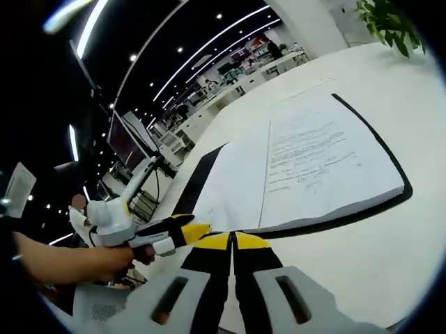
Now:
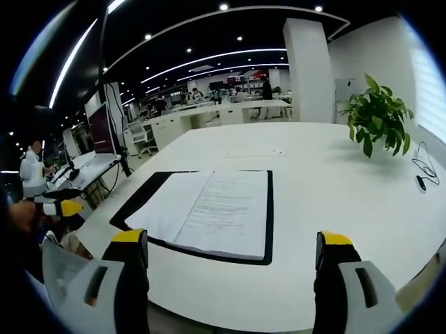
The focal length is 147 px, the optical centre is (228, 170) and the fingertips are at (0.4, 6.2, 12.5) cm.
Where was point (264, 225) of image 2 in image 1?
[376, 142]
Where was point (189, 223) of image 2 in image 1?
[272, 187]
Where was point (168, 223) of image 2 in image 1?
[242, 201]
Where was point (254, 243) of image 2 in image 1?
[384, 169]
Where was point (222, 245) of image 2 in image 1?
[342, 195]
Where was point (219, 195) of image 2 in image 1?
[295, 136]
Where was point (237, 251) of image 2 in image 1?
[370, 193]
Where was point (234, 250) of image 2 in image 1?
[366, 193]
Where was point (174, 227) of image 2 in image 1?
[253, 204]
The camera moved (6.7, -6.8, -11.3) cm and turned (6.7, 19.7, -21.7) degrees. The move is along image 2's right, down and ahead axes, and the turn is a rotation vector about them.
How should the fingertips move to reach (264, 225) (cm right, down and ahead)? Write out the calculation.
Match in image 1: (376, 142)
Lens distortion: too large to triangulate
Estimated depth ≈ 28.4 cm
Right of the camera ≈ 7.4 cm
Down from the camera ≈ 11.3 cm
Offset = (right, down, depth) - fingertips = (7.4, 11.3, 28.4) - (0.4, 6.2, 12.5) = (7.0, 5.1, 15.9) cm
Between the fingers? no
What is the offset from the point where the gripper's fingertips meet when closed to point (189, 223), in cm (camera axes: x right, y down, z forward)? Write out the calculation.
Match in image 1: (272, 187)
Lens distortion: too large to triangulate
Estimated depth ≈ 31.7 cm
Right of the camera ≈ -9.1 cm
Down from the camera ≈ 12.3 cm
Offset = (right, down, depth) - fingertips = (-9.1, 12.3, 31.7) - (0.4, 6.2, 12.5) = (-9.5, 6.1, 19.2) cm
Between the fingers? no
